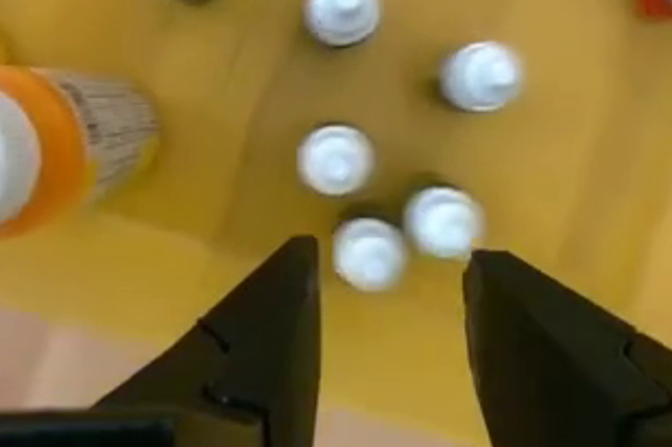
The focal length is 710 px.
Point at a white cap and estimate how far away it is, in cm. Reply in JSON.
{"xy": [339, 9], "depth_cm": 16.4}
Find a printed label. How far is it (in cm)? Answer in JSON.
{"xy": [110, 110], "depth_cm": 16.5}
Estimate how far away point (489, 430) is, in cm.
9.1
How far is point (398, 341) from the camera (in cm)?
21.7
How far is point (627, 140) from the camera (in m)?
0.21
